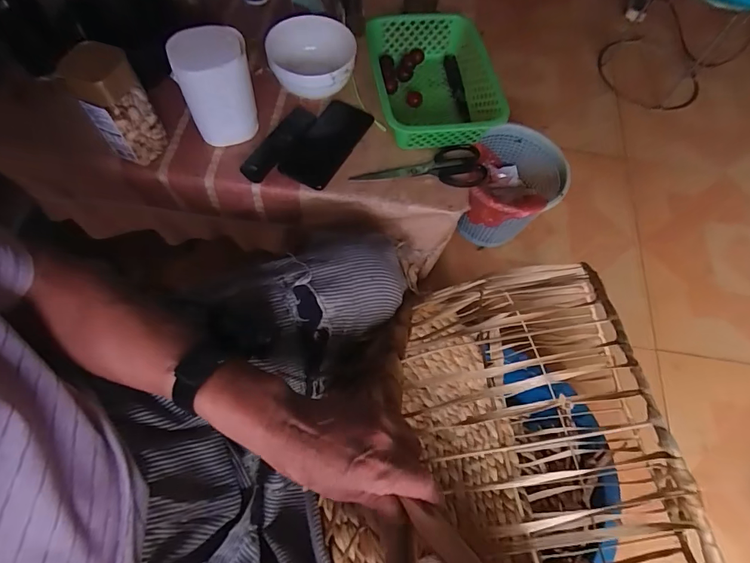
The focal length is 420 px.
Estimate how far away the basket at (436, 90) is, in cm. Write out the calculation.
Edge pixels: (375, 83), (499, 83)
Real size ≈ 19.9 cm
Apparent size = 499 - 375 = 124 px
Distance from the camera = focal length · real size / apparent size = 420 · 19.9 / 124 = 67.4 cm
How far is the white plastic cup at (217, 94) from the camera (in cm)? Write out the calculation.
Edge pixels: (202, 25), (223, 147)
Real size ≈ 16.9 cm
Apparent size = √((223 - 202)² + (147 - 25)²) = 124 px
Distance from the camera = focal length · real size / apparent size = 420 · 16.9 / 124 = 57.2 cm
